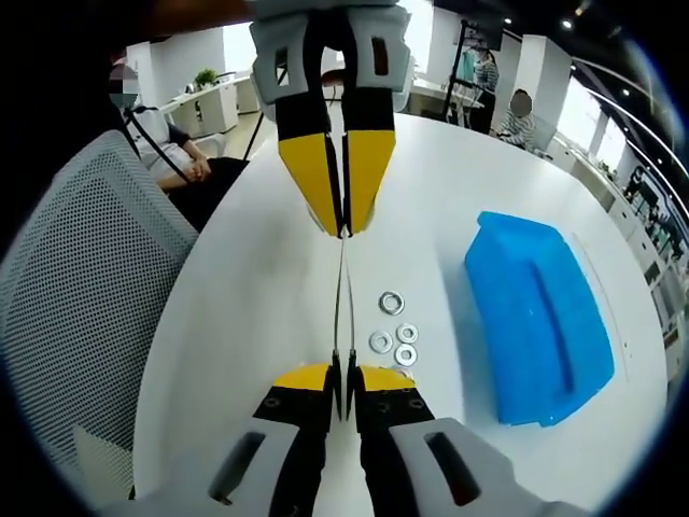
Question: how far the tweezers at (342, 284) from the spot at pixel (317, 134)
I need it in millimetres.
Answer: About 116 mm.

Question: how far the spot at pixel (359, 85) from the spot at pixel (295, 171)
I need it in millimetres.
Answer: About 49 mm.

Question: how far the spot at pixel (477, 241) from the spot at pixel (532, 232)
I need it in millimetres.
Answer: About 75 mm.

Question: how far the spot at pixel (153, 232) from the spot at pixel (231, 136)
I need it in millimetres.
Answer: About 2974 mm.

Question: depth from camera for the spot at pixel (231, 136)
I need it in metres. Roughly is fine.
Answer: Approximately 2.32 m.

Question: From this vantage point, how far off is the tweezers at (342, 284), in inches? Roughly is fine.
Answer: Roughly 7 in from the viewpoint.

